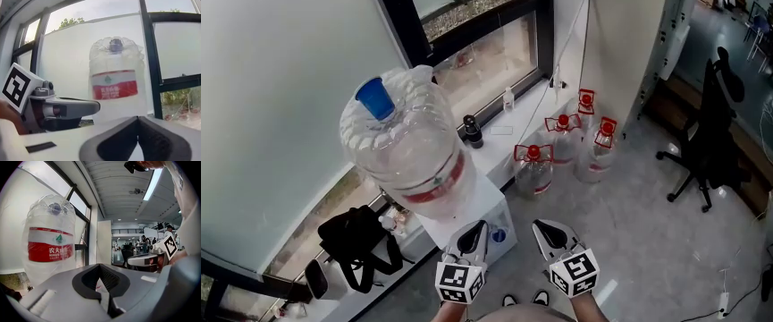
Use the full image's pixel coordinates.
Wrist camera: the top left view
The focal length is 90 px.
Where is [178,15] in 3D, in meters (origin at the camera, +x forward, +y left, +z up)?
(0.653, -0.831, 0.775)

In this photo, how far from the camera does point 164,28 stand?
0.796 metres

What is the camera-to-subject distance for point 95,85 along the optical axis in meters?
0.384

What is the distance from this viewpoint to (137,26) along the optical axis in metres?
0.909

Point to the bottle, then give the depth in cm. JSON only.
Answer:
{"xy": [116, 75], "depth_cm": 33.1}

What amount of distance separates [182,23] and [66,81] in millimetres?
1636

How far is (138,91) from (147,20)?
89.1 centimetres

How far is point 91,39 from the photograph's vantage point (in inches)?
44.25

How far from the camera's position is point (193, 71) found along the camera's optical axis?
0.700 meters

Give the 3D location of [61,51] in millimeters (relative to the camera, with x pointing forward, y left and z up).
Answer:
(1300, 548, 373)

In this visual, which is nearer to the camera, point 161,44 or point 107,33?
point 161,44

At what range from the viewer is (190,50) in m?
0.694

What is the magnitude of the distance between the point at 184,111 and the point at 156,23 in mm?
1131

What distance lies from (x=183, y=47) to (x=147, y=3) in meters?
0.782

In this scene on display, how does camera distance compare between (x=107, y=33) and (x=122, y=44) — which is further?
(x=107, y=33)

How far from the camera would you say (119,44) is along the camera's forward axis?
1.120 ft

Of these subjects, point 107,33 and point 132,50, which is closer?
point 132,50

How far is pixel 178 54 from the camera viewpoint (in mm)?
755
